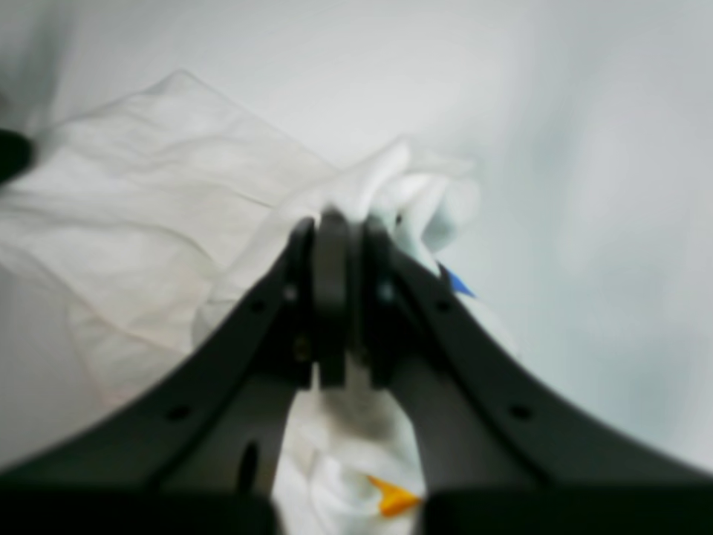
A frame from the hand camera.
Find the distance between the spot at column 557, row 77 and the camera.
0.321 m

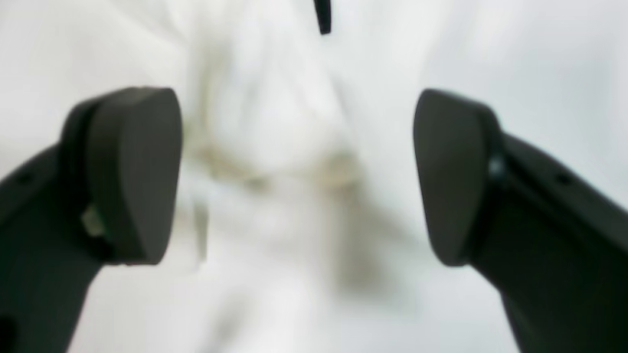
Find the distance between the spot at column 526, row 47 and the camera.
0.169 m

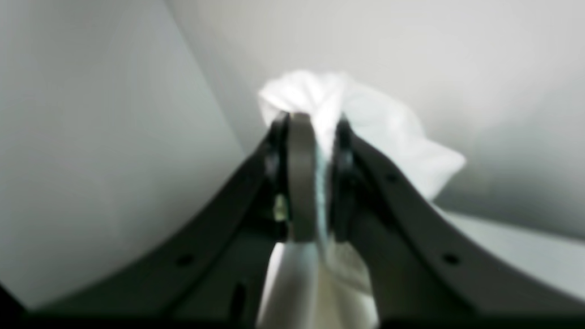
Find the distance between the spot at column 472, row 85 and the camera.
0.494 m

